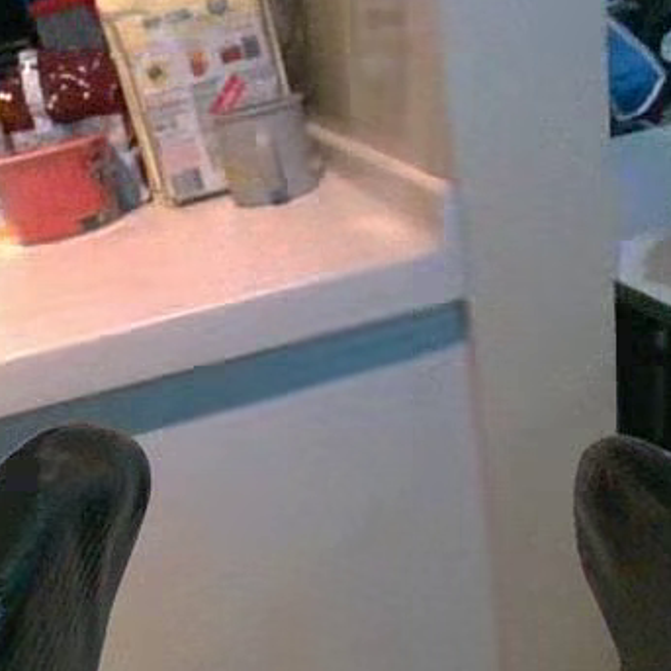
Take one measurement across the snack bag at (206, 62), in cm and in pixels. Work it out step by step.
Actual size ≈ 14.8 cm
Edges: (122, 83), (278, 45)
Size in the image = √((278 − 122)² + (83 − 45)²) = 161 px
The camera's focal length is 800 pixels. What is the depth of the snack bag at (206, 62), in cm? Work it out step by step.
Depth = focal length × actual size / size in the image = 800 × 14.8 / 161 = 73.5 cm
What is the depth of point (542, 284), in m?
0.502
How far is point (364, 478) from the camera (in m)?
0.550
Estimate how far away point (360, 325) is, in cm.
49.3
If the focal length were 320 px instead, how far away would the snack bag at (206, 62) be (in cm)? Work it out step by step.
Depth = focal length × actual size / size in the image = 320 × 14.8 / 161 = 29.4 cm
